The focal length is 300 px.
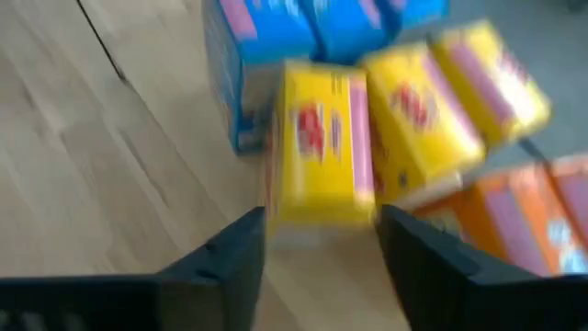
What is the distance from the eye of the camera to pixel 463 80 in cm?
16.7

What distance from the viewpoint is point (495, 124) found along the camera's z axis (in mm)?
160

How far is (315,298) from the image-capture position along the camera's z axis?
0.228 m

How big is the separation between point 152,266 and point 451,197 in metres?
0.234

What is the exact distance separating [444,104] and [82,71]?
33.0cm

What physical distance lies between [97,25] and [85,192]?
0.185 m

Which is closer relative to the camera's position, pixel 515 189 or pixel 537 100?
pixel 515 189

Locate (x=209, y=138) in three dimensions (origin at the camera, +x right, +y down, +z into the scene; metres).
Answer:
(-0.077, -0.024, 0.254)

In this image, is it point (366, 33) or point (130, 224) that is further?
point (130, 224)

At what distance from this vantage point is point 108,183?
264mm

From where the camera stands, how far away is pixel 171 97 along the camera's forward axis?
25.9cm

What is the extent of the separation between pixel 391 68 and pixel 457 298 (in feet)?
0.398

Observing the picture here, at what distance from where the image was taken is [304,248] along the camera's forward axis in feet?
0.783

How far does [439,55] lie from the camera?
0.171 meters

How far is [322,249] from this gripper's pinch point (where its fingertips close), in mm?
141

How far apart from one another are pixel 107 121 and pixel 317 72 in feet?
0.786

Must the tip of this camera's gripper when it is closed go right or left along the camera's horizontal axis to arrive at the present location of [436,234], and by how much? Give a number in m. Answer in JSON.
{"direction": "right", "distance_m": 0.026}

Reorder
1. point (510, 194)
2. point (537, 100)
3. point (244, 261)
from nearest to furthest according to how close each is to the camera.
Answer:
point (244, 261) < point (510, 194) < point (537, 100)

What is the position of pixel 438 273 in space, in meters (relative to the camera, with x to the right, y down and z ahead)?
(0.032, 0.025, 0.068)

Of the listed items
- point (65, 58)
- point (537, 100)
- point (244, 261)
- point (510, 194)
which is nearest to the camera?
point (244, 261)

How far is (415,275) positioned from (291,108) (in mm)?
80

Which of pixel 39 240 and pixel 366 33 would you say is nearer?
pixel 366 33

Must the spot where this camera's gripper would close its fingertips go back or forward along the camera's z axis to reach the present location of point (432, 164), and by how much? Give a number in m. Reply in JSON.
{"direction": "forward", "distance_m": 0.027}

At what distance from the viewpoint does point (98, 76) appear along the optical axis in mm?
296

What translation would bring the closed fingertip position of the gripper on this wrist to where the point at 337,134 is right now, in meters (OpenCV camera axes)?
(0.005, -0.032, 0.017)

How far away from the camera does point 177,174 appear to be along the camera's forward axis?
0.281 metres

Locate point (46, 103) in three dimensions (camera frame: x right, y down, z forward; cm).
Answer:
(-23.7, -5.9, 27.6)
